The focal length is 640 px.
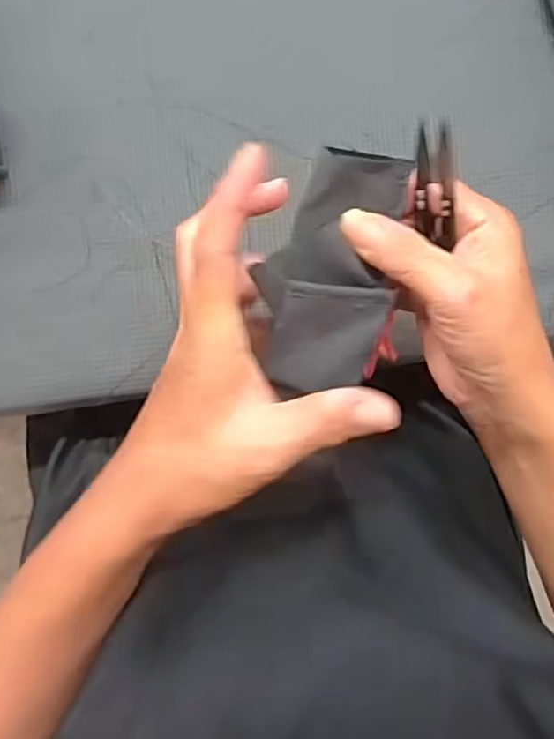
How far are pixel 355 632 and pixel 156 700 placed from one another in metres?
0.075

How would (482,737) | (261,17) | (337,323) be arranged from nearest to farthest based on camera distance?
(482,737), (337,323), (261,17)

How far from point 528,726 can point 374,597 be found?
3.34 inches

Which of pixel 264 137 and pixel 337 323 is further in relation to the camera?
pixel 264 137

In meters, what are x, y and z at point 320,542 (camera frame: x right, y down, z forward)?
(0.023, 0.078, 0.328)

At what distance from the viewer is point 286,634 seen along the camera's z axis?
27.5cm

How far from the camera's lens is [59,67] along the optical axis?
0.355 meters

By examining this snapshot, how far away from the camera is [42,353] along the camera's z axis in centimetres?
39.5

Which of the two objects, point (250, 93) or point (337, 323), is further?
point (250, 93)

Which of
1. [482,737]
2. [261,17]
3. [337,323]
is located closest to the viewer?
[482,737]

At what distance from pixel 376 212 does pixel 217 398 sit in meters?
0.095

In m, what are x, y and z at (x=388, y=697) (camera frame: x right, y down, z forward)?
(0.038, 0.103, 0.231)

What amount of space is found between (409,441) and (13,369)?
248mm

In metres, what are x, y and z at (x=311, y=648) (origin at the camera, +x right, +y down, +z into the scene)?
(0.015, 0.100, 0.264)

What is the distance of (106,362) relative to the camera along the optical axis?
0.394m

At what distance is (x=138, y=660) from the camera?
277mm

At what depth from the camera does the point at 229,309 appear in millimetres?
237

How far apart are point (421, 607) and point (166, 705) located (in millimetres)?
102

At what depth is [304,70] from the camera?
0.366 m

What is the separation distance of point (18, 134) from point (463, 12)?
0.919 ft

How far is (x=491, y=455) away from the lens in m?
0.302

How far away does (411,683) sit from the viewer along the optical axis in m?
0.234
